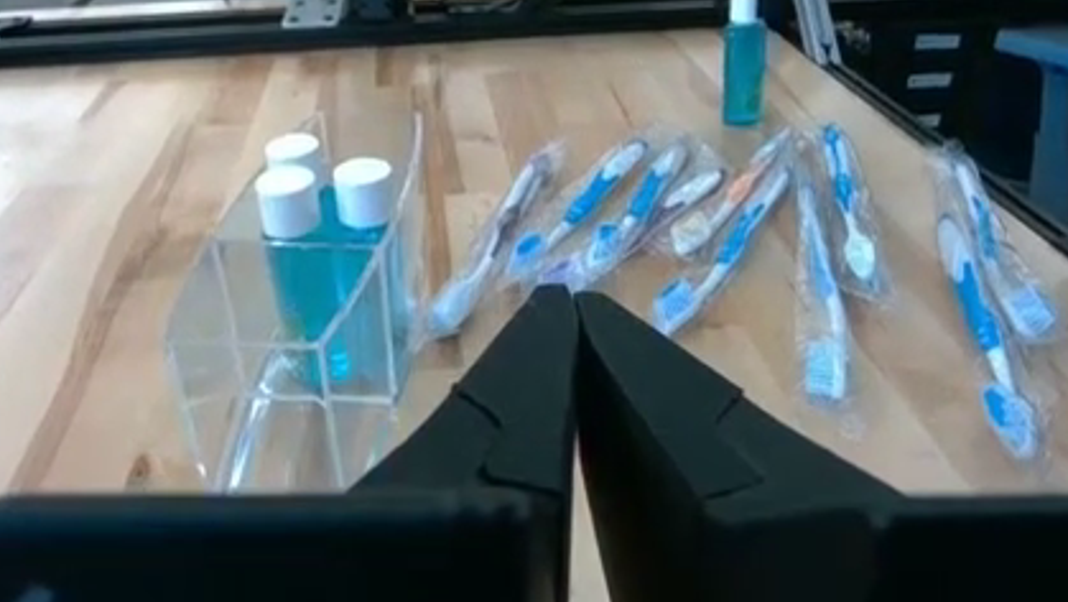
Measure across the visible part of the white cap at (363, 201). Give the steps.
Physical size ≈ 2.6 cm
Edge pixels: (363, 159), (363, 228)
Size in pixels = 228 - 159 = 69 px
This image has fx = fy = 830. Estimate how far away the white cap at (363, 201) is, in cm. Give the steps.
Depth = focal length * physical size / size in pixels = 830 * 2.6 / 69 = 31.3 cm
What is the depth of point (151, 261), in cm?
40.5
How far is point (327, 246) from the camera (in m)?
0.31
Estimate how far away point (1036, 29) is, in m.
0.74
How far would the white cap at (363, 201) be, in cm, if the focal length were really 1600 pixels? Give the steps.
Depth = focal length * physical size / size in pixels = 1600 * 2.6 / 69 = 60.3 cm
